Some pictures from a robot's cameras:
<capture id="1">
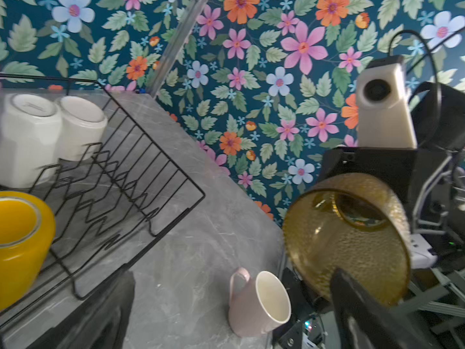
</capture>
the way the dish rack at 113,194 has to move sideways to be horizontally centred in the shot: right.
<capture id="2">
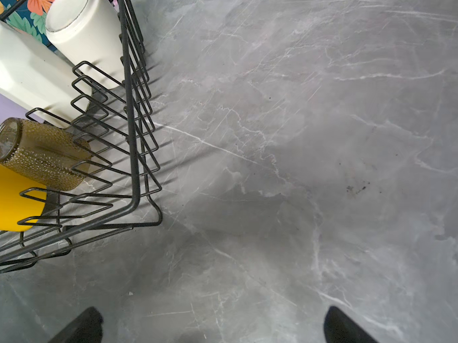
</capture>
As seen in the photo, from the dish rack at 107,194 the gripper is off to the right.
